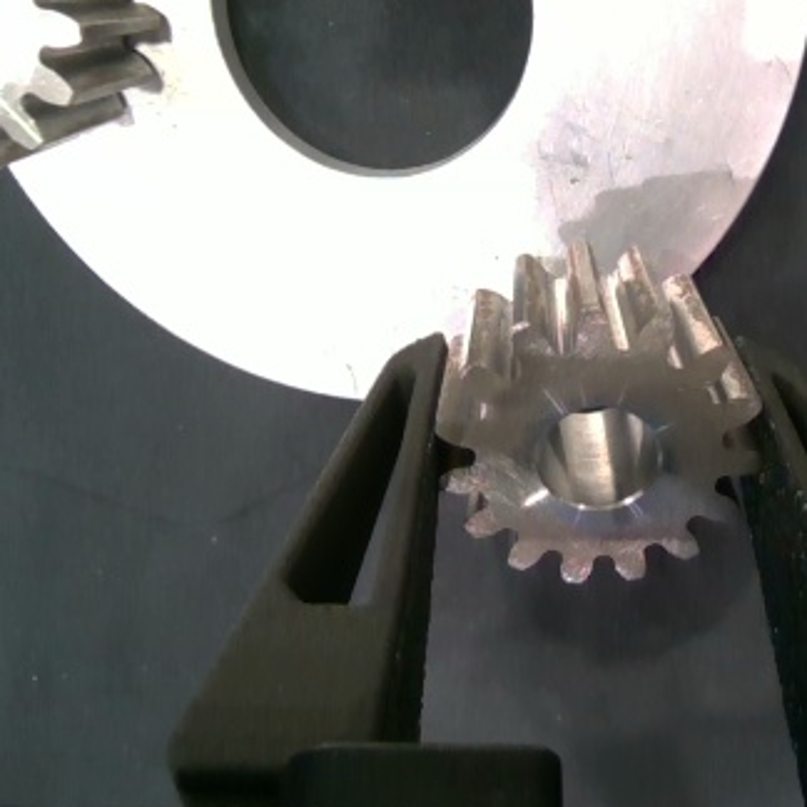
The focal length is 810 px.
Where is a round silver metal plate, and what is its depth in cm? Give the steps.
Position in the image: (621, 155)
Endpoints: (13, 170), (760, 170)
Span in the image = 760 - 13 = 747 px
True span ~ 13.0 cm
Depth = focal length * true span / span in the image = 810 * 13.0 / 747 = 14.1 cm
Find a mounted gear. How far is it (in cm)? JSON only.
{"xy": [599, 394], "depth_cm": 10.0}
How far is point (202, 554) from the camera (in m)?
0.18
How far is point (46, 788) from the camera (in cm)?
22.2
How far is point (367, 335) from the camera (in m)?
0.15
